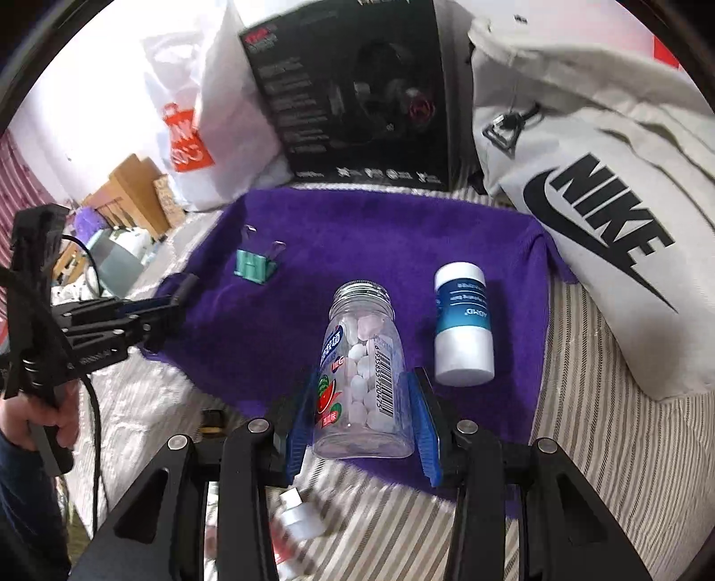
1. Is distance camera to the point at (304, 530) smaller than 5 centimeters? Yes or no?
No.
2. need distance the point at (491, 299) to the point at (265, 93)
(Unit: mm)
322 millimeters.
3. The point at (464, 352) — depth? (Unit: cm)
14 centimeters.
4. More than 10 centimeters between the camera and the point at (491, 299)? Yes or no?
Yes.
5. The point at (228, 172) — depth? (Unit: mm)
299 millimeters.
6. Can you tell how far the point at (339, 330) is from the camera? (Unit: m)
0.11 meters.
